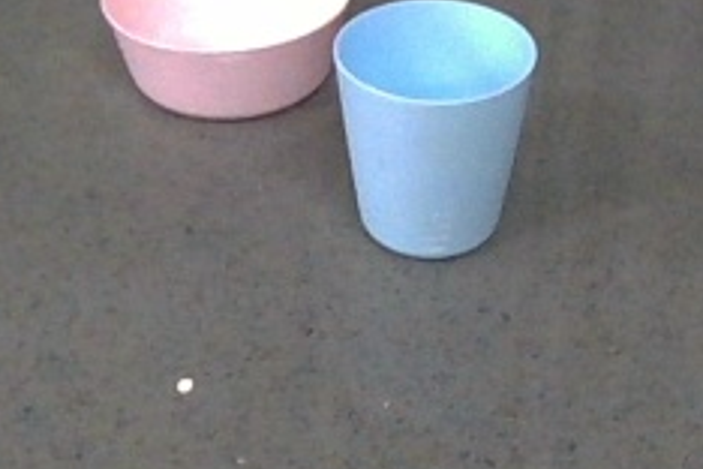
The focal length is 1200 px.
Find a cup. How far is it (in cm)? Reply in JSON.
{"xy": [434, 73], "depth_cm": 49.8}
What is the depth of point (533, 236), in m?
0.493
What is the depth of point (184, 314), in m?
0.454
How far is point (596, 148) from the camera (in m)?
0.546
